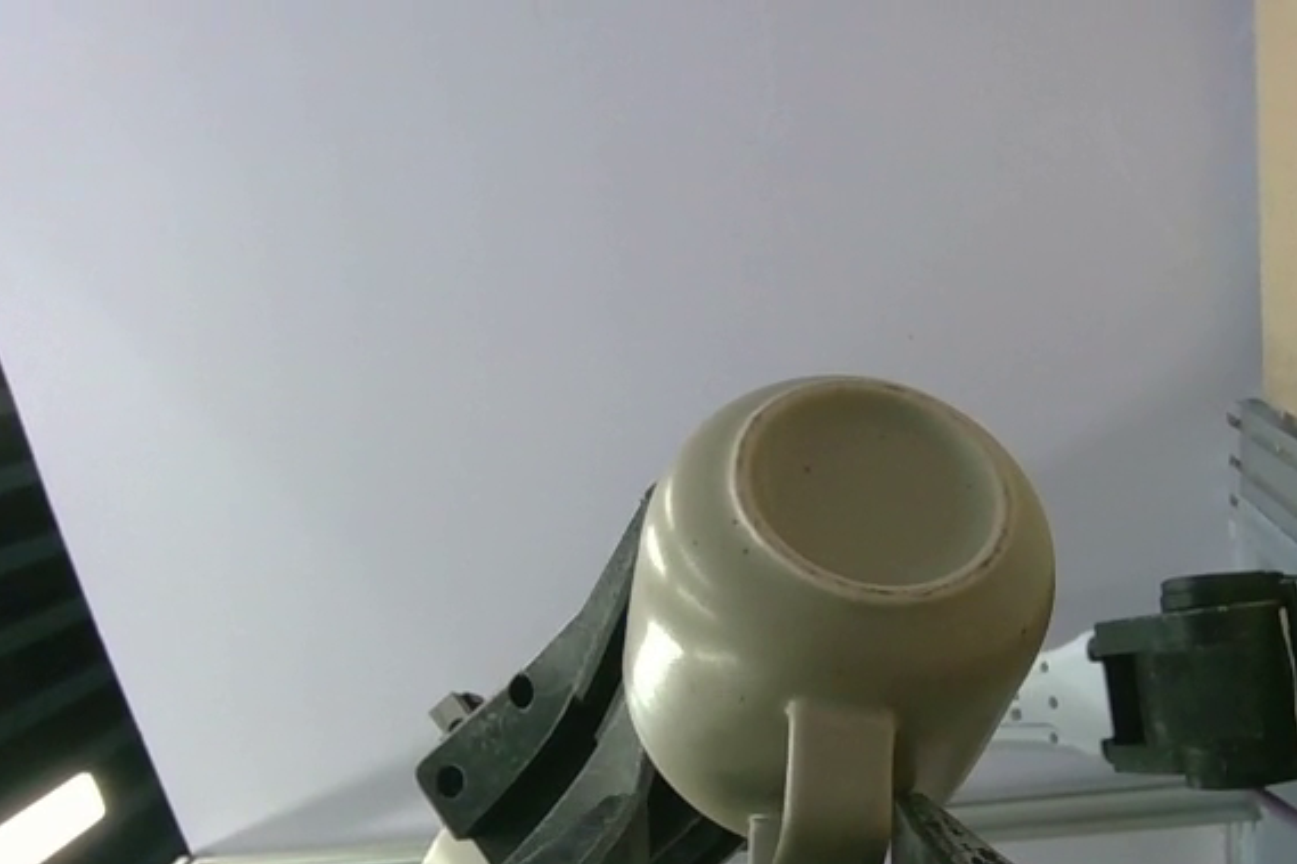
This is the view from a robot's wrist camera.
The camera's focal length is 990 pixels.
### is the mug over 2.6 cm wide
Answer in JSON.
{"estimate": true}

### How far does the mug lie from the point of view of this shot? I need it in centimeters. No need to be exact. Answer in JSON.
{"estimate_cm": 13}

